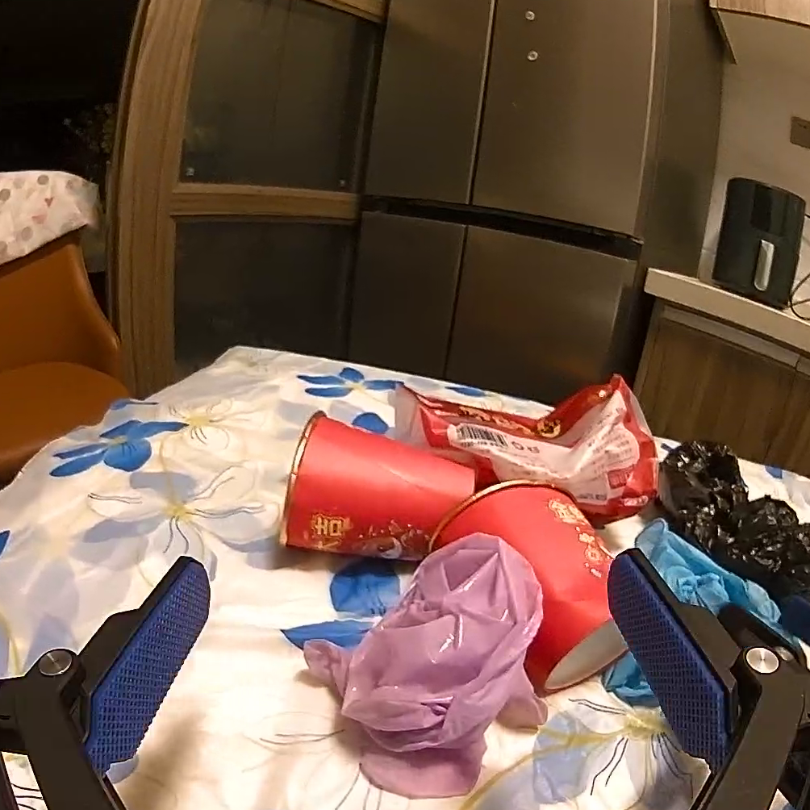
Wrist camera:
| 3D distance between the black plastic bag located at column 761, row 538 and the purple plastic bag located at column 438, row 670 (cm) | 20 |
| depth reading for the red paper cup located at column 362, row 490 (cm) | 22 |
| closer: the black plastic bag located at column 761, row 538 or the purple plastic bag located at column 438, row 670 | purple plastic bag |
